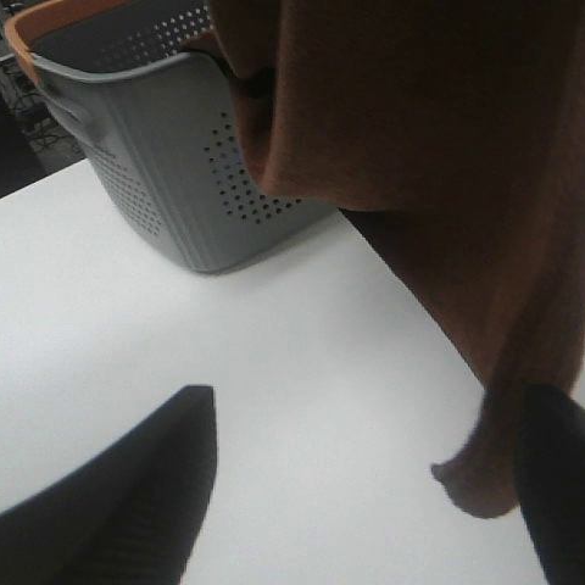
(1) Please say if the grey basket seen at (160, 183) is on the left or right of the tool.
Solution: Left, as far as I can tell.
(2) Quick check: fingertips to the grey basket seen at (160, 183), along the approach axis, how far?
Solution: 312 mm forward.
